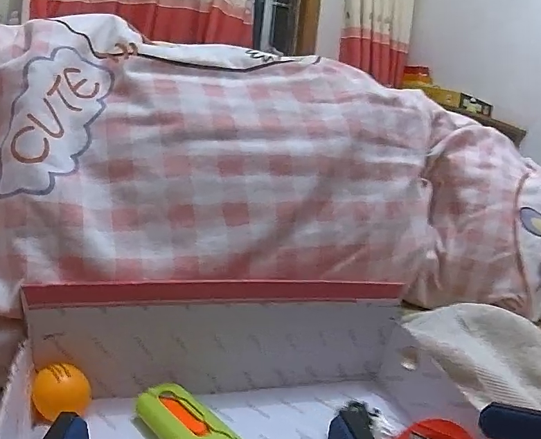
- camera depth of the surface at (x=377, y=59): 274 centimetres.
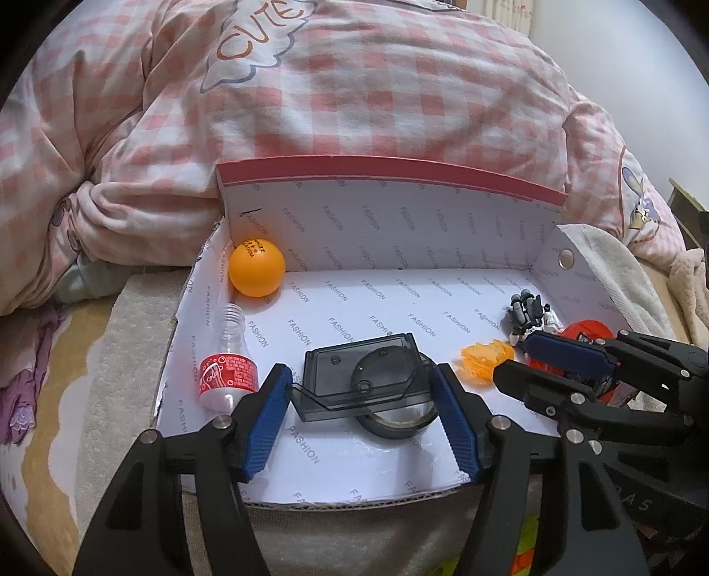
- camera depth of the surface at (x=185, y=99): 13 centimetres.
